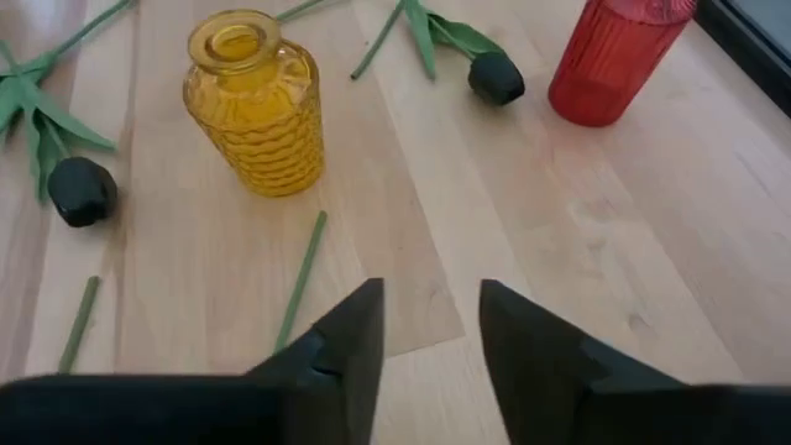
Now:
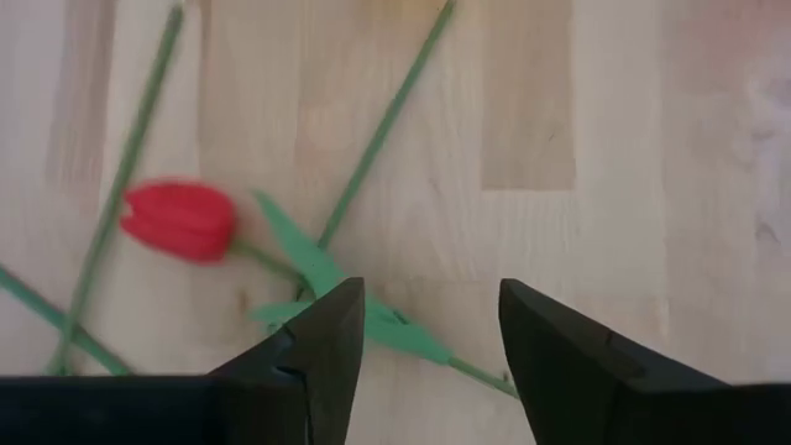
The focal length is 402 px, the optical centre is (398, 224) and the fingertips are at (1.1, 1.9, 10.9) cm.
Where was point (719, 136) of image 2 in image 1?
[563, 254]
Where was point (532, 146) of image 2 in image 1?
[417, 307]
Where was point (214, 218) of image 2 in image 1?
out of view
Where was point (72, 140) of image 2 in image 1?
out of view
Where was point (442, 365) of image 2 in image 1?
out of view
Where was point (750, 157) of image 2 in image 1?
[594, 265]
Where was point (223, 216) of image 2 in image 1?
out of view
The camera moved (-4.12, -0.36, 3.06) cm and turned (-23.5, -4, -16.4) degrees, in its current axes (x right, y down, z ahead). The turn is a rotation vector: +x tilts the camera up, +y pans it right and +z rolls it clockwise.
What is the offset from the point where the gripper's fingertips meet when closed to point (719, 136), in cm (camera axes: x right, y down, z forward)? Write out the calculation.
Same point in image 1: (563, 254)
Lens distortion: small
Without the rotation = (563, 254) rotated by (23.5, 4, 16.4) degrees = (611, 139)
Disparity in x = 611 - 719 = -108 px
Pixels from centre = 611 - 398 = 213 px
Depth = (focal length * move right - pixels from centre * move ahead) / disparity = (402 * (-4.12) - 213 * 3.06) / (-108) = (-1656.24 - 651.78) / (-108) = -2308.02 / (-108) = 21.4 cm
Right of the camera ≈ 17.4 cm
Down from the camera ≈ -4.8 cm
From the fingertips = (right, down, depth) - fingertips = (17.4, -4.8, 21.4) - (1.1, 1.9, 10.9) = (16.3, -6.7, 10.5) cm
Between the fingers? no
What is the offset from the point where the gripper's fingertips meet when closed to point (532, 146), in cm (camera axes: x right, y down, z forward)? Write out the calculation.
Same point in image 1: (417, 307)
Lens distortion: small
Without the rotation = (417, 307) rotated by (23.5, 4, 16.4) degrees = (445, 148)
Disparity in x = 445 - 532 = -87 px
Pixels from centre = 445 - 398 = 47 px
Depth = (focal length * move right - pixels from centre * move ahead) / disparity = (402 * (-4.12) - 47 * 3.06) / (-87) = (-1656.24 - 143.82) / (-87) = -1800.06 / (-87) = 20.7 cm
Right of the camera = (x - centre x) * depth / focal length = (532 - 398) * 20.7 / 402 = 6.9 cm
Down from the camera = (y - centre y) * depth / focal length = (146 - 224) * 20.7 / 402 = -4.0 cm
From the fingertips = (right, down, depth) - fingertips = (6.9, -4.0, 20.7) - (1.1, 1.9, 10.9) = (5.8, -5.9, 9.8) cm
Between the fingers? no
